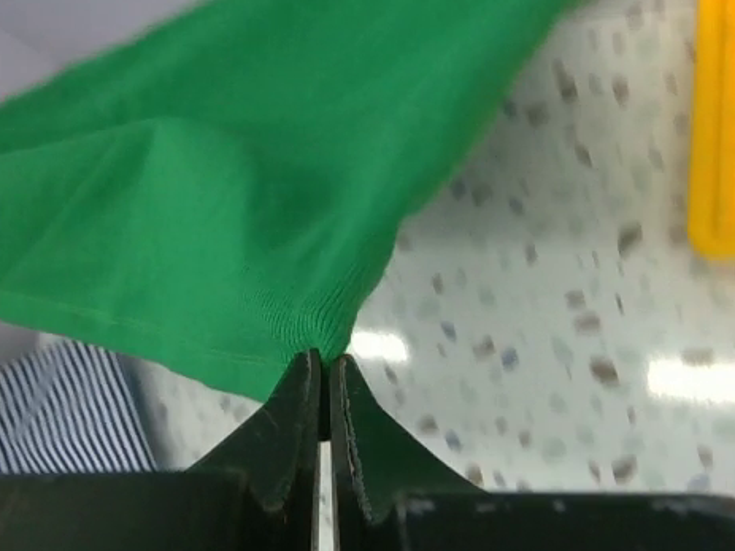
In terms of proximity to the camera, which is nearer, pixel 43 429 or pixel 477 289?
pixel 477 289

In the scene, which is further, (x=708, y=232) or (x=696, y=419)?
(x=696, y=419)

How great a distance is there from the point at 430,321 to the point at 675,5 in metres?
0.32

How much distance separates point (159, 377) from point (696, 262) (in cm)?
53.2

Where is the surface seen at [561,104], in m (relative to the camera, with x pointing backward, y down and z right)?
(-0.533, -0.143, 0.161)

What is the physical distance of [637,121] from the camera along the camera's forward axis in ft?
1.64

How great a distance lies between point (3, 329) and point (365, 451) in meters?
0.87

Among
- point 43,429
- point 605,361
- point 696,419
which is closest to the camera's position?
point 696,419

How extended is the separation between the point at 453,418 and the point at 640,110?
285 mm

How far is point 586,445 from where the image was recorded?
464 millimetres

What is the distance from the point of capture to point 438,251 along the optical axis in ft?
1.82

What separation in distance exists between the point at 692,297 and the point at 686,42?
0.20 m

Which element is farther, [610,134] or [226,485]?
[610,134]

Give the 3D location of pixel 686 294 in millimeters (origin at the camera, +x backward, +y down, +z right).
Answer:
(-456, 14, 227)

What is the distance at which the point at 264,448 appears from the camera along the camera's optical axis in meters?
0.09

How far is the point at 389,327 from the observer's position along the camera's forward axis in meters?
0.56

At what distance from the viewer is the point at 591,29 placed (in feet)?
1.75

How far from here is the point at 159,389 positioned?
0.68 metres

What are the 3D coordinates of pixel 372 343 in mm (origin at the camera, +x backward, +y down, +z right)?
(-566, 62, 4)

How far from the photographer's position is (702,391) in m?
0.44

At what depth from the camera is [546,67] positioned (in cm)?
54.8

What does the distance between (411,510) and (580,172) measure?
0.52 m

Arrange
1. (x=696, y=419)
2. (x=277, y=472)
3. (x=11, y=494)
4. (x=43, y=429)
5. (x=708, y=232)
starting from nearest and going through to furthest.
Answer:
(x=11, y=494) → (x=277, y=472) → (x=708, y=232) → (x=696, y=419) → (x=43, y=429)
